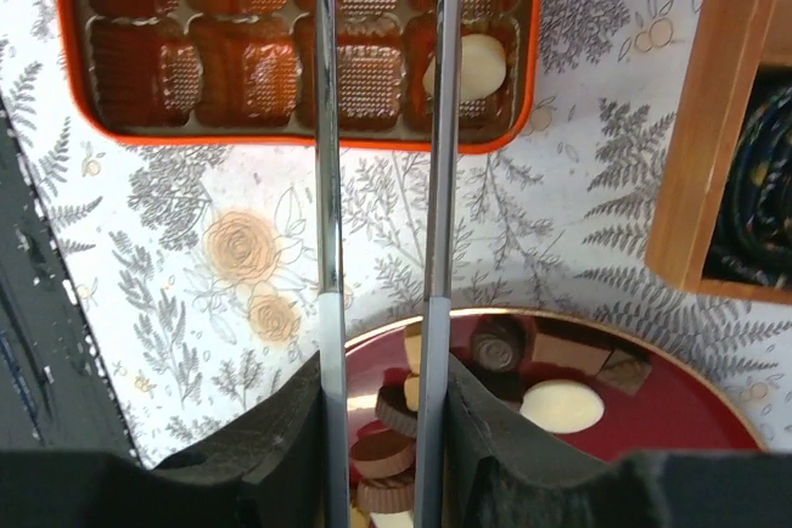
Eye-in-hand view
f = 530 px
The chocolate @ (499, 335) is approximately 2.6 cm in width.
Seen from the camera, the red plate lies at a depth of 27.1 cm.
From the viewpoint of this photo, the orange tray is 23.6 cm away.
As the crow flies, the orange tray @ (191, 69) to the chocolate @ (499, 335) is 18.9 cm.
